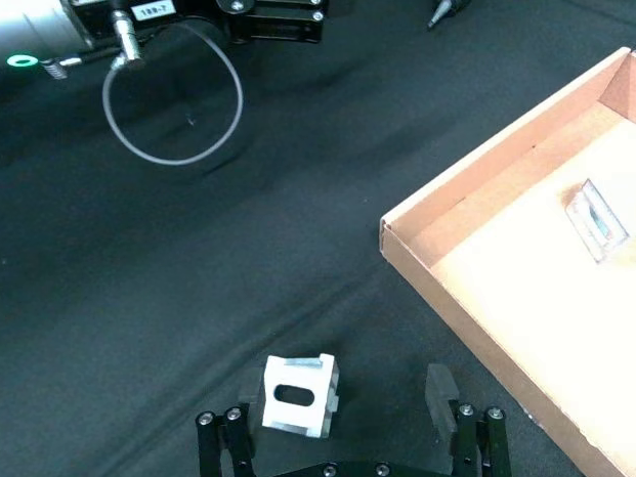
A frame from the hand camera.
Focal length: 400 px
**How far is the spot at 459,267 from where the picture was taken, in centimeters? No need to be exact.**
About 24 cm.

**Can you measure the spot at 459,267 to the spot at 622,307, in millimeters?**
About 87 mm.

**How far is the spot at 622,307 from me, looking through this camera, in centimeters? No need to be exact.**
About 22 cm.

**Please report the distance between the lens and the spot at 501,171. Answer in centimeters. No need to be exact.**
About 26 cm.

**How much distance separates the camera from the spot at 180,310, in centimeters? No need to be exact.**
About 24 cm.

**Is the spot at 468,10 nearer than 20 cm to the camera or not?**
No.

